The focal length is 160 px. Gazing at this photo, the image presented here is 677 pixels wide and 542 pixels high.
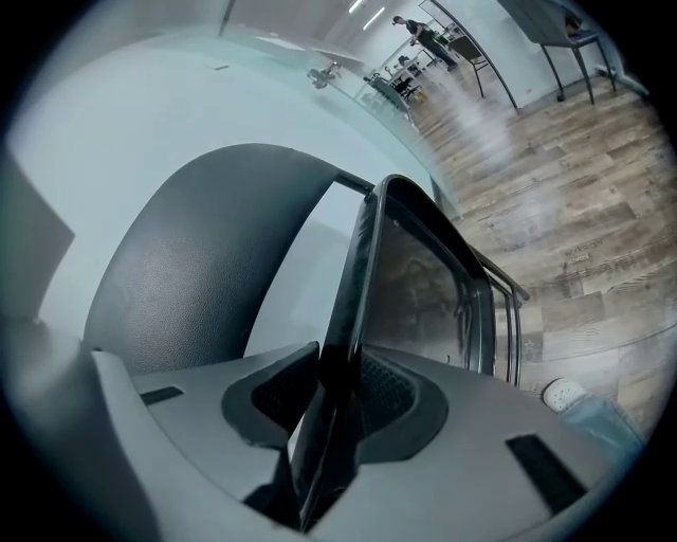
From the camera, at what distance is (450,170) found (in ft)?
3.285

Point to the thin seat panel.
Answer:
[423, 297]

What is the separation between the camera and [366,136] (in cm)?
63.6

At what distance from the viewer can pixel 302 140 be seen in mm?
404

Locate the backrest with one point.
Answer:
(202,266)

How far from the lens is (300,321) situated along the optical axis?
0.286 metres

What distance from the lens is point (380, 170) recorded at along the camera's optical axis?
60.3 centimetres

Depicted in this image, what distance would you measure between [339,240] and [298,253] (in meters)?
0.111

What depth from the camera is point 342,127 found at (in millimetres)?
547

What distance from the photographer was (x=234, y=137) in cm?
28.7

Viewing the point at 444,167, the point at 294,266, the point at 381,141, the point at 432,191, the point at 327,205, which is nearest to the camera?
the point at 294,266

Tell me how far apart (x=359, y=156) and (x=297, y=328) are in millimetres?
628

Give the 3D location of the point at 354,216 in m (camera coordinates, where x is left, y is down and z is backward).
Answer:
(-0.044, -0.146, -0.438)

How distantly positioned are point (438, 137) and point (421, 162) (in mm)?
1318

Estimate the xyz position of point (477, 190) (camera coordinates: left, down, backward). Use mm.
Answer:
(-861, -486, -752)

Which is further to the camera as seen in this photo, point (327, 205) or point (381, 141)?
point (381, 141)

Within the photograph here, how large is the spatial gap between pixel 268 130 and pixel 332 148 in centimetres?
21.8

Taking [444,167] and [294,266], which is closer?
[294,266]

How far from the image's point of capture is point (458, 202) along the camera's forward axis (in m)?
0.858
